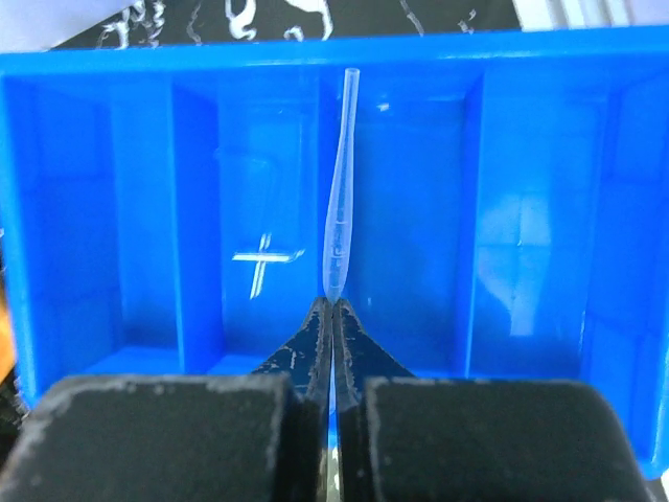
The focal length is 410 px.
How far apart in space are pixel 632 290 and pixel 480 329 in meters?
0.09

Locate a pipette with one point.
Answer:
(340, 189)

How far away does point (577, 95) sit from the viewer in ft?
0.78

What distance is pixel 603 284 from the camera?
237 millimetres

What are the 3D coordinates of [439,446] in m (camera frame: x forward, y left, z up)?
(0.031, -0.008, -0.014)

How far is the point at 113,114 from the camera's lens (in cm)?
28.4

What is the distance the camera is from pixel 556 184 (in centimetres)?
25.0

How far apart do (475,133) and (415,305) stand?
0.12 meters

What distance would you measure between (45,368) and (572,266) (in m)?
0.33

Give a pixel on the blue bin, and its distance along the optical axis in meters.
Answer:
(136, 208), 0.295 meters

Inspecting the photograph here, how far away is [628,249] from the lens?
21.2cm

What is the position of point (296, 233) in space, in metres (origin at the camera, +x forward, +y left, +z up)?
(0.280, 0.029, 0.015)

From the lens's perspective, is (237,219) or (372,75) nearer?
(372,75)

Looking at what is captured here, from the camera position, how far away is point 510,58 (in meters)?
0.17

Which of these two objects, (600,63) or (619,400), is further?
(619,400)

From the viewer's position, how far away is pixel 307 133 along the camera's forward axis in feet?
0.88

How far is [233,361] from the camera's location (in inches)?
11.49

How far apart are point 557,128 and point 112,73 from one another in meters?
0.25

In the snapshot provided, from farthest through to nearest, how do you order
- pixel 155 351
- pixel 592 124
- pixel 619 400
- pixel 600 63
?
pixel 155 351
pixel 592 124
pixel 619 400
pixel 600 63
